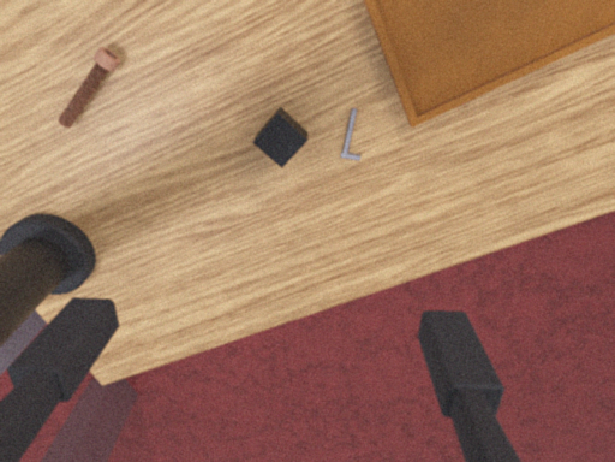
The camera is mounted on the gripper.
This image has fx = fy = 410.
the bolt at (89, 86) depth (m):
0.353
depth at the block at (281, 137) (m):
0.352
camera depth of the hex key at (348, 137) (m):
0.381
viewer distance to the surface at (308, 460) (m):
1.899
